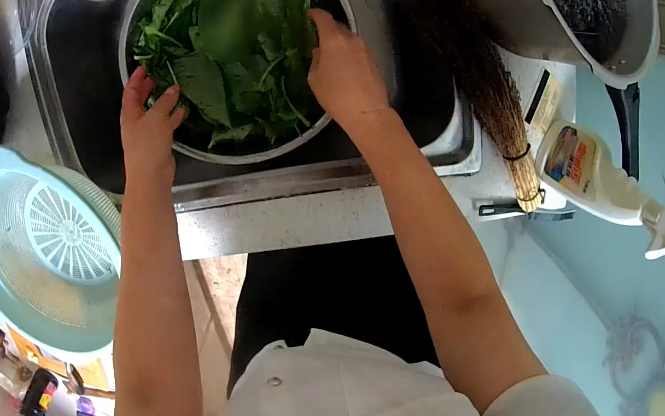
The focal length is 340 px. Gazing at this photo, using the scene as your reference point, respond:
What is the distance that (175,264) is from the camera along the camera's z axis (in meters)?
0.290

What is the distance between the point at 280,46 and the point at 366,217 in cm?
23.8

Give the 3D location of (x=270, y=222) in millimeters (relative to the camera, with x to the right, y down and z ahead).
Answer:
(-80, 19, 429)

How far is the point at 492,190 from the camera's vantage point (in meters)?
0.438

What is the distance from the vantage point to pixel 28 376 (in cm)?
53.4

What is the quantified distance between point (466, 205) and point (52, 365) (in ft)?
3.092

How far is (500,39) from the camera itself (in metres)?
0.298

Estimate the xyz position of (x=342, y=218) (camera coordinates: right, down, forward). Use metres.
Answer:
(0.013, 0.013, 0.438)

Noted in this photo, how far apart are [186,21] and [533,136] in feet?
1.608

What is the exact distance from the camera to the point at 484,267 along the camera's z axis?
0.281m

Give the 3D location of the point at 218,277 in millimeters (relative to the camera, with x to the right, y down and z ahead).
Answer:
(-475, 291, 1331)

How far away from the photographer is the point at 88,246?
15.92 inches

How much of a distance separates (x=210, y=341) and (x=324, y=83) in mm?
1234

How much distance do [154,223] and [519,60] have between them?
1.572ft

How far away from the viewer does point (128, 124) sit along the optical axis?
0.911ft

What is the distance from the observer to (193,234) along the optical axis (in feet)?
1.386

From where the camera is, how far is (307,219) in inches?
17.07

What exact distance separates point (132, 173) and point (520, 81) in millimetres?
477
